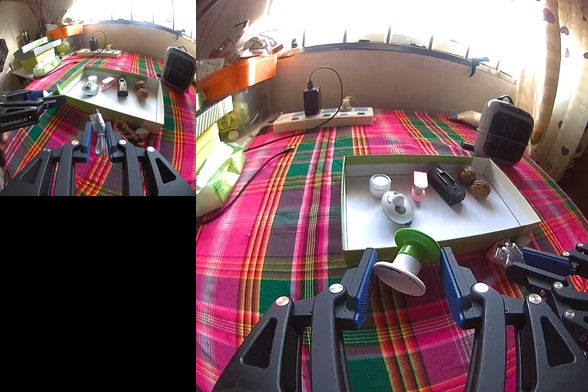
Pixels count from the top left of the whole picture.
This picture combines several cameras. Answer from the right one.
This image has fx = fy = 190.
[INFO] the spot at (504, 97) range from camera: 308 millimetres
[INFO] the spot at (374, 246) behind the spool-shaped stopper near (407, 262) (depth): 83 millimetres
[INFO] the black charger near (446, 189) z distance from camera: 237 millimetres
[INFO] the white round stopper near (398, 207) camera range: 200 millimetres
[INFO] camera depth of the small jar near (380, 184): 228 millimetres
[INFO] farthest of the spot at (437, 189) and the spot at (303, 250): the spot at (437, 189)
